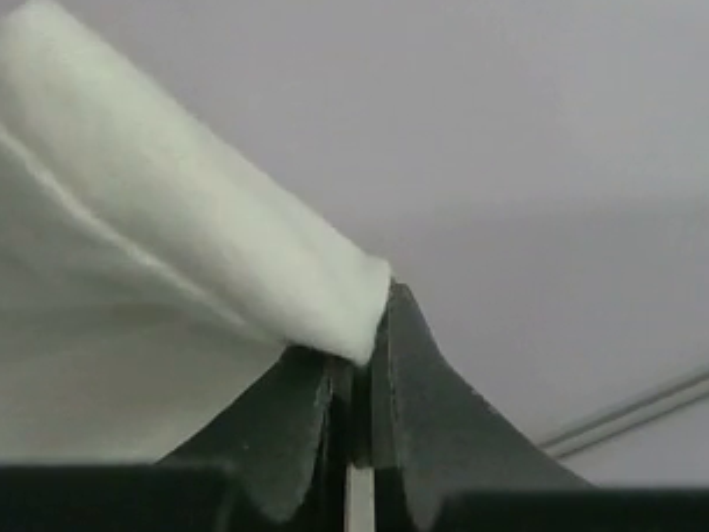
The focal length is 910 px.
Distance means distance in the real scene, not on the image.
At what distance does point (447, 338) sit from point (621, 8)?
0.423m

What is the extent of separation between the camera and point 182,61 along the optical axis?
28.17 inches

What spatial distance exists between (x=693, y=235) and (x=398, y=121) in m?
0.329

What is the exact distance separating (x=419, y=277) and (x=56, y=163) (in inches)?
30.65

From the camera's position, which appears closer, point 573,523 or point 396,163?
point 573,523

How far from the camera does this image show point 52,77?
14.4 cm

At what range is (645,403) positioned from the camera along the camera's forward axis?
1.086 metres

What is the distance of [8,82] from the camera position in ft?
0.474

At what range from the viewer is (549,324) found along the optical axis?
979 millimetres

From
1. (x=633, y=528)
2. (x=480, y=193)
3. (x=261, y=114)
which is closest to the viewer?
(x=633, y=528)

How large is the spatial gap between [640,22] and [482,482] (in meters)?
0.693

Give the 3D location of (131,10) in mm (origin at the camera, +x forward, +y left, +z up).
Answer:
(679, 169, 194)

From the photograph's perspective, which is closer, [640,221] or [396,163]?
[396,163]

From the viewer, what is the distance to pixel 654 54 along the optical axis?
2.369 ft

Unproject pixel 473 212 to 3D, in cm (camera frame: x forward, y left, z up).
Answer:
(85.0, -11.1, 5.1)

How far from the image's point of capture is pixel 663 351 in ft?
3.348

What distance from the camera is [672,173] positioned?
0.820 m

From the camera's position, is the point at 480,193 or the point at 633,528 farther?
the point at 480,193

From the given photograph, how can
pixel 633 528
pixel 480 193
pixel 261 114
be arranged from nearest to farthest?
pixel 633 528
pixel 261 114
pixel 480 193

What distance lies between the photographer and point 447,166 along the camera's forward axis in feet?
2.646

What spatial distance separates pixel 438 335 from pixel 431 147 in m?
0.267

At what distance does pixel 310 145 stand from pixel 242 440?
0.710 metres

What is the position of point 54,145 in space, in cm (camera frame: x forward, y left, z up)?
(14.6, 4.8, 1.9)
